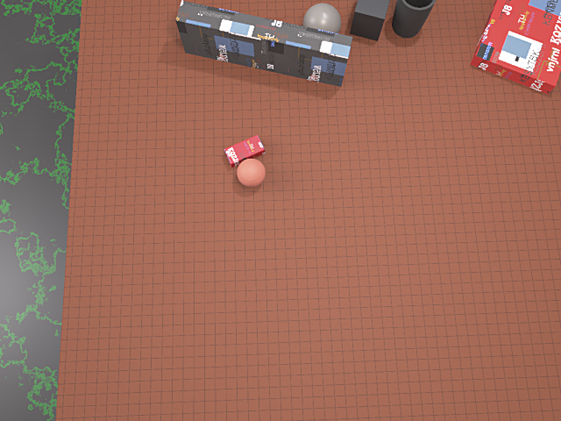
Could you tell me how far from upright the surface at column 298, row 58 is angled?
0 deg

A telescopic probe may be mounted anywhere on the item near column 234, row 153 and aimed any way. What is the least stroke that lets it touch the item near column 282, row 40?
0.110m

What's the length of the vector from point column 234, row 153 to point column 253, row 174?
0.053m

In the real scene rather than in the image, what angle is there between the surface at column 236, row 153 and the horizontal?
0 deg

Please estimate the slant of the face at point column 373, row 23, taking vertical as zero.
0 deg

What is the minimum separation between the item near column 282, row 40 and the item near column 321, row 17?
0.020m

